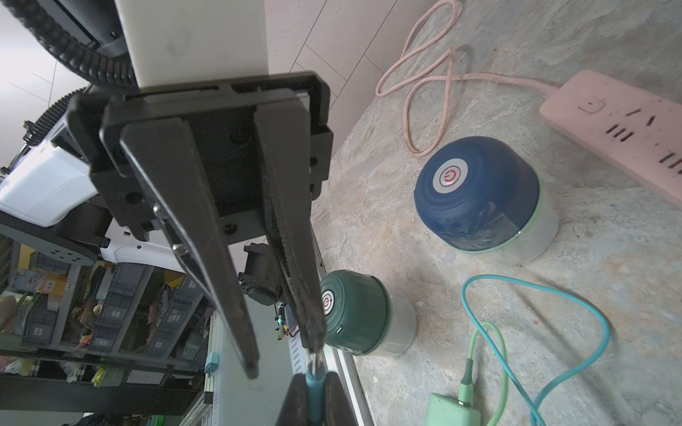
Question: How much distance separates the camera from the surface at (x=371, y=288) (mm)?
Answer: It's roughly 304 mm from the lens.

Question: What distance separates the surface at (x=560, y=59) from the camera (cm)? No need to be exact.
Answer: About 34 cm from the camera.

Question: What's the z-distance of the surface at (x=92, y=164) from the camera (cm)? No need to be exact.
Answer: Maybe 10 cm.

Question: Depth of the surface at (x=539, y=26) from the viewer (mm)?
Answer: About 374 mm from the camera.

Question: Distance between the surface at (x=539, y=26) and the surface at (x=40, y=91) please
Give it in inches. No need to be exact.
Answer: 33 in

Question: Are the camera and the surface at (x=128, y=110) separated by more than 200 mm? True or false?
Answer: false

